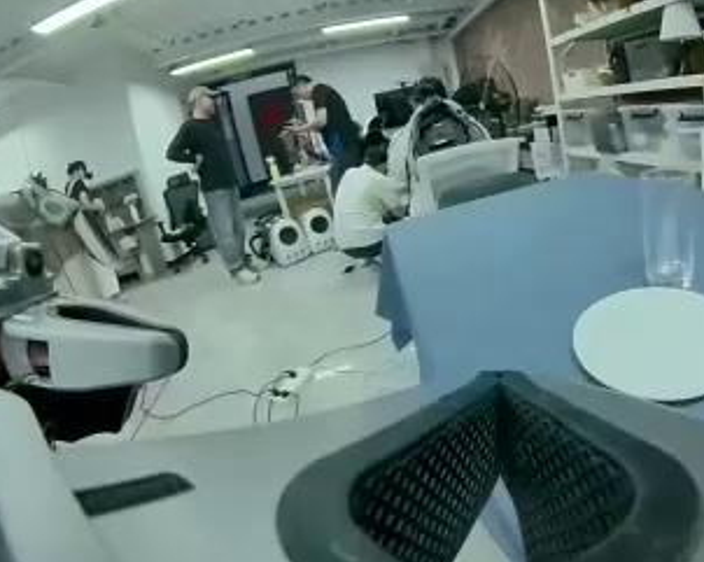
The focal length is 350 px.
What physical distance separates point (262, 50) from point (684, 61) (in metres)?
5.40

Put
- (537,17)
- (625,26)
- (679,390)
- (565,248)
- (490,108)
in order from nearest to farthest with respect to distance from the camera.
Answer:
(679,390) → (565,248) → (625,26) → (490,108) → (537,17)

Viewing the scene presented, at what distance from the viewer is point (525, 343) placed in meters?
0.32

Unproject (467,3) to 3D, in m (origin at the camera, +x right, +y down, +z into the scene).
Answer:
(1.340, -3.941, 3.864)

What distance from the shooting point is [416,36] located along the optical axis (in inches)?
180.94

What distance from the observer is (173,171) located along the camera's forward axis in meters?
5.23

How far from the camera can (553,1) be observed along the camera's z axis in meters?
2.33

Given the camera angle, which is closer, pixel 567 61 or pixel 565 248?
pixel 565 248

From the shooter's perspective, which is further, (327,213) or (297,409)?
(327,213)

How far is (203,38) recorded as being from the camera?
4479 mm

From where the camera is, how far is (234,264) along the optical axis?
3.34 metres

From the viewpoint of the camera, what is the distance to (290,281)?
122.47 inches

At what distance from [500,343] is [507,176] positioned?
717mm

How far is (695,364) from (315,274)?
2.97 meters

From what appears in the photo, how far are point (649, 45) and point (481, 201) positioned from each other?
4.961 ft

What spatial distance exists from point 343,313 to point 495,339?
6.595ft

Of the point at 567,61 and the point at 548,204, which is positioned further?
the point at 567,61

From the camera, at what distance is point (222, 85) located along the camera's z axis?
6.20 m

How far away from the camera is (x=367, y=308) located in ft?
7.52

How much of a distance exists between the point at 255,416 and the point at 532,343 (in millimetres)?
1607

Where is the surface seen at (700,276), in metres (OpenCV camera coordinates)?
(0.377, 0.017, 0.267)

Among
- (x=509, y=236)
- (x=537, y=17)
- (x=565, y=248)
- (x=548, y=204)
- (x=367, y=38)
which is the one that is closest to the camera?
(x=565, y=248)

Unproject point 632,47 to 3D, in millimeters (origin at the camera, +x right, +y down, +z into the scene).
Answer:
(1379, -1208, 1146)
